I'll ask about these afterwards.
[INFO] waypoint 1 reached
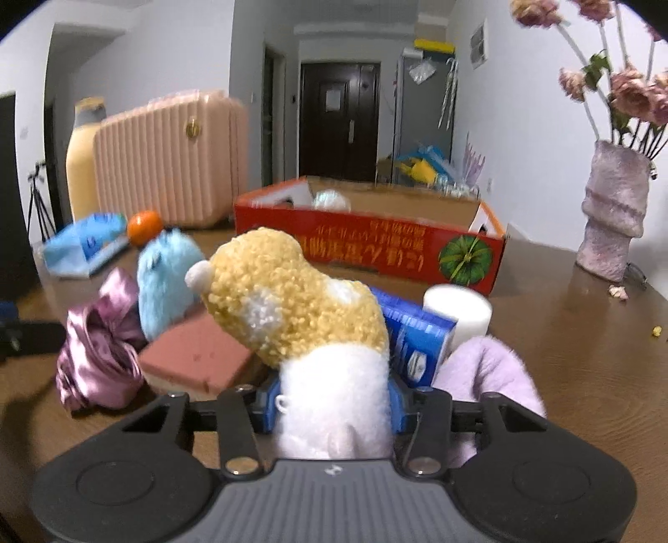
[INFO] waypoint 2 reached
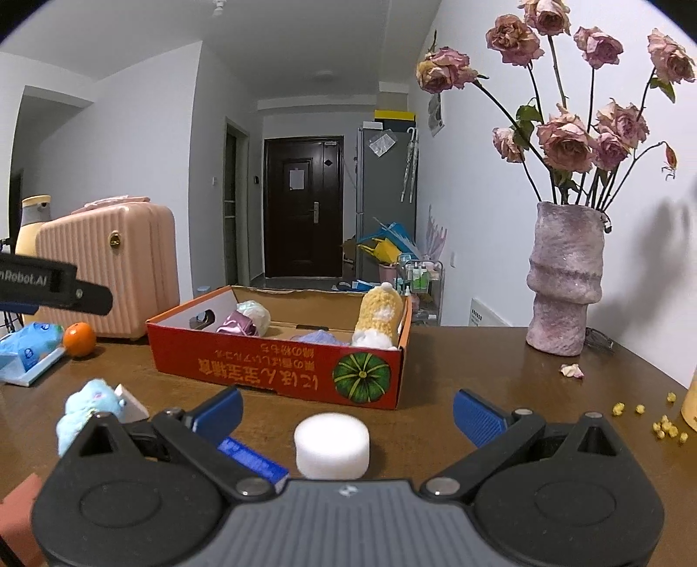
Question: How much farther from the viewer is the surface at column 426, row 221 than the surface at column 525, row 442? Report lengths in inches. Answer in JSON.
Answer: {"result_in": 95.1}

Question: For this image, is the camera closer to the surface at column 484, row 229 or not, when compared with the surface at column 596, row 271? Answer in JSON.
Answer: {"result": false}

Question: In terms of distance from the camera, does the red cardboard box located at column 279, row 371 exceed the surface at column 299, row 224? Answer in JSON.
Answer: {"result": false}

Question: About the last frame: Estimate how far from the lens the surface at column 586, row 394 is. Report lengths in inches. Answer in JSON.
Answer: {"result_in": 13.1}

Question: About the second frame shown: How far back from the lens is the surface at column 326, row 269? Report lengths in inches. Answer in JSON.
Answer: {"result_in": 193.0}

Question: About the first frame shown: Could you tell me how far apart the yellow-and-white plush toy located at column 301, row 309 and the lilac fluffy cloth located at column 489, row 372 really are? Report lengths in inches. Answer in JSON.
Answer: {"result_in": 3.9}

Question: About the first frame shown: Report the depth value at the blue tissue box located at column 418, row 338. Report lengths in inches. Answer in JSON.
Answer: {"result_in": 6.8}

